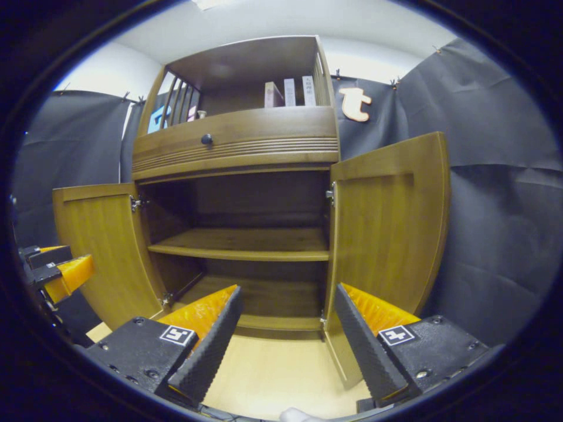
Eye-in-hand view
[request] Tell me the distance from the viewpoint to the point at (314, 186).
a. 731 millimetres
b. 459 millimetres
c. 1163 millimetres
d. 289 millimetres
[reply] a
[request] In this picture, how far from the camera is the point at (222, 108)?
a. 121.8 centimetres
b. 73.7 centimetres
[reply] b
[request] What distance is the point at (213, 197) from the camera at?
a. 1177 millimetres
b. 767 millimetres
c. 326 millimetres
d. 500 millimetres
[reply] b
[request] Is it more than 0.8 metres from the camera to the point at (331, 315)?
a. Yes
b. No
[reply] b
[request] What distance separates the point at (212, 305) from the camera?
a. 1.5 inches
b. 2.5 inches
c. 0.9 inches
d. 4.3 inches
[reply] d
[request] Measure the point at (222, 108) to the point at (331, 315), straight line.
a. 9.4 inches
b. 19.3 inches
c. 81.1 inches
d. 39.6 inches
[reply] d
